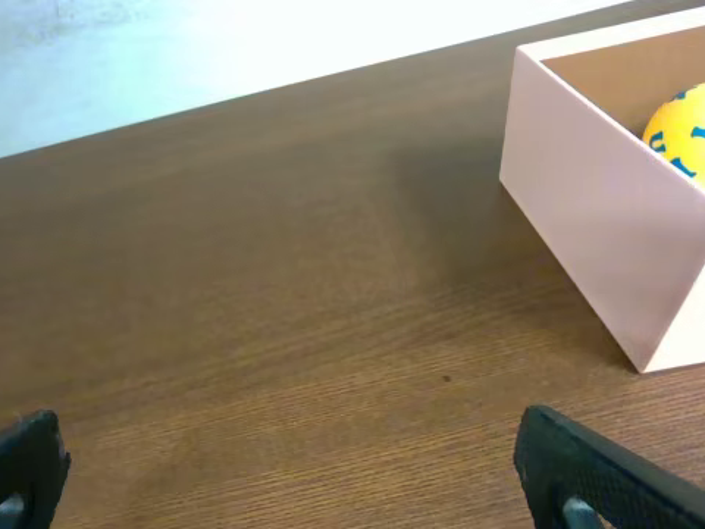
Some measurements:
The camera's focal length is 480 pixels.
The lateral shift required before the jaws line up with the yellow ball near (702, 132) is 21.6 centimeters right.
Along the tool axis, the yellow ball near (702, 132) sits beyond the tool tip by 18.5 centimeters.
